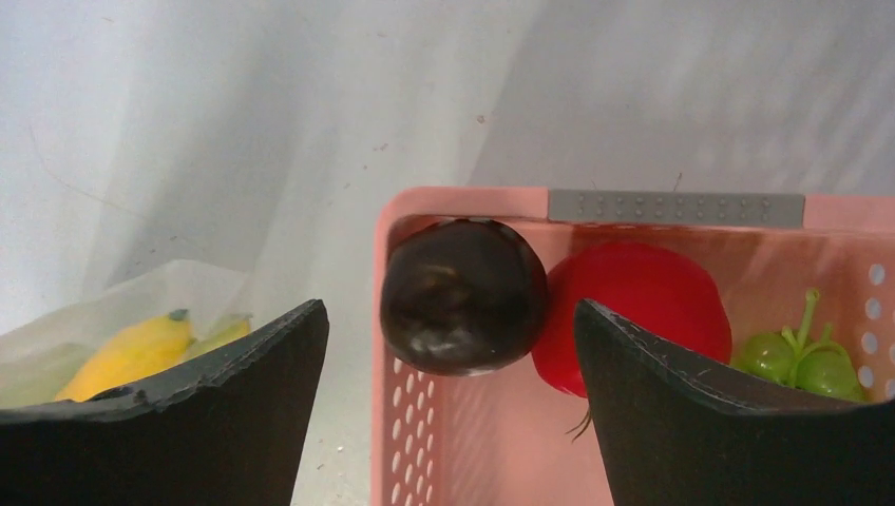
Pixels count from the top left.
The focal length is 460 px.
whats the distance gripper tips -> the red fruit
Use centimetres. Number only.
7.4
Is the gap between the fingertips and the pink basket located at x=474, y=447 smaller than 7.1 cm? Reply YES or NO.
NO
